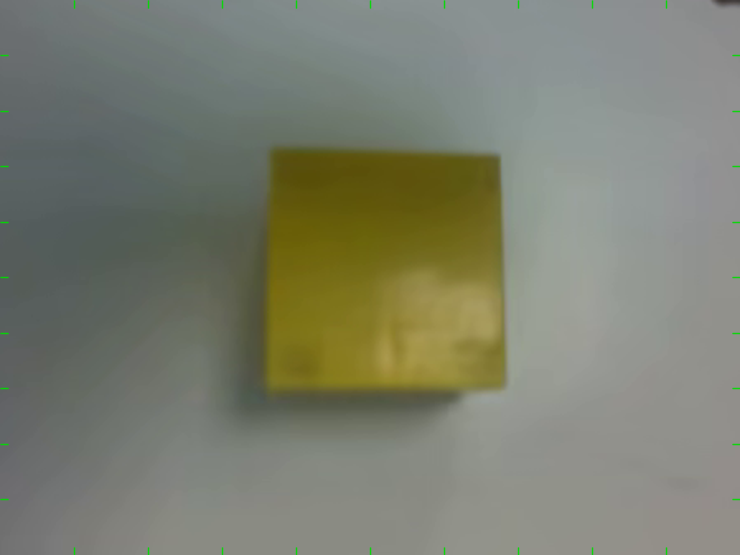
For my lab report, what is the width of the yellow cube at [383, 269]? 3.9 cm
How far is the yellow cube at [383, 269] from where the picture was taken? 16.6 cm
